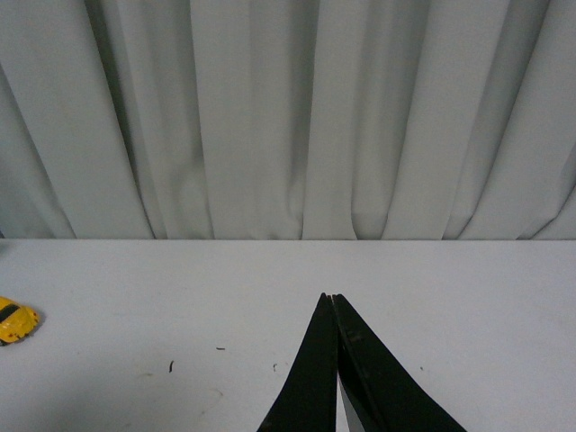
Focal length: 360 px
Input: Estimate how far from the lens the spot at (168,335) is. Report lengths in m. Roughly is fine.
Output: 0.43 metres
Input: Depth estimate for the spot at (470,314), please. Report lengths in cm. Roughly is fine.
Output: 45 centimetres
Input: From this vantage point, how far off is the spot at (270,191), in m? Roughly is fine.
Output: 0.53 metres
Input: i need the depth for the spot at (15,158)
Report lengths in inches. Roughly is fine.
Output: 20 inches
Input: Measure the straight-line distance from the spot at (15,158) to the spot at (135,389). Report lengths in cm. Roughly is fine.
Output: 38 centimetres
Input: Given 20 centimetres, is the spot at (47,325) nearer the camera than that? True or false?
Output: false
